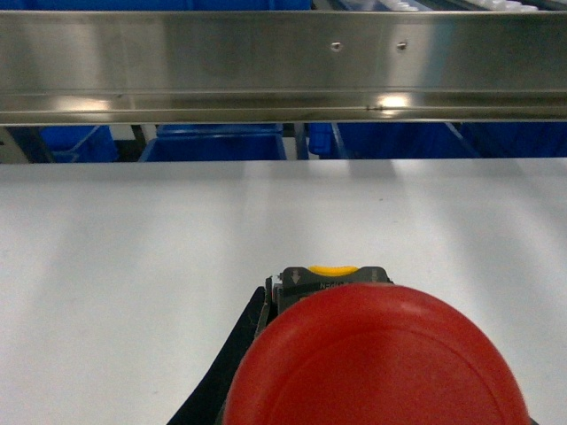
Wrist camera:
A straight line from the surface at (348, 294) to the surface at (531, 331) would be 32 centimetres long.
The surface at (33, 329) has a depth from the camera of 30 centimetres.
Measured in 3D, the distance from the surface at (542, 285) to the red button at (376, 359) is 35 centimetres.
Measured point to point, the surface at (383, 202) and the surface at (33, 329) are 36 centimetres apart.
The surface at (348, 294) appears at a camera distance of 7 centimetres.
The red button at (376, 359) sits 6 centimetres from the camera.
